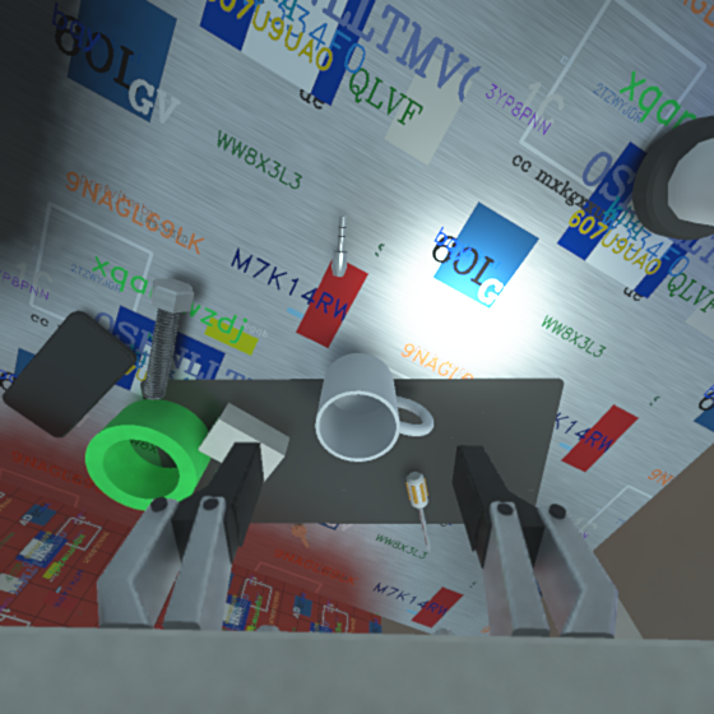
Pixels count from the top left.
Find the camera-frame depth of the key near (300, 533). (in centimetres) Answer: 49.2 centimetres or so.
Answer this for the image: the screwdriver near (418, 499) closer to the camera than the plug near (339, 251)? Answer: no
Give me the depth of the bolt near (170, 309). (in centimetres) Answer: 34.2 centimetres from the camera.
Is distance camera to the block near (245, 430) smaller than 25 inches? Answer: yes
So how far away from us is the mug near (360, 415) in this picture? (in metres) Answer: Maybe 0.414 metres.
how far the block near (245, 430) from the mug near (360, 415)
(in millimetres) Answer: 118 millimetres
